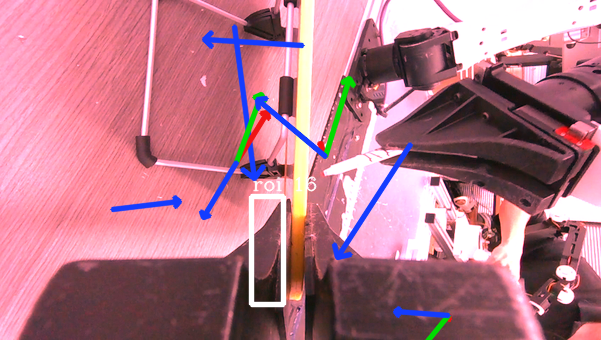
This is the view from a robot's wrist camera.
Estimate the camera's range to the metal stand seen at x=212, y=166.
0.295 meters.

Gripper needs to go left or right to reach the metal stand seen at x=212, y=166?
Left.

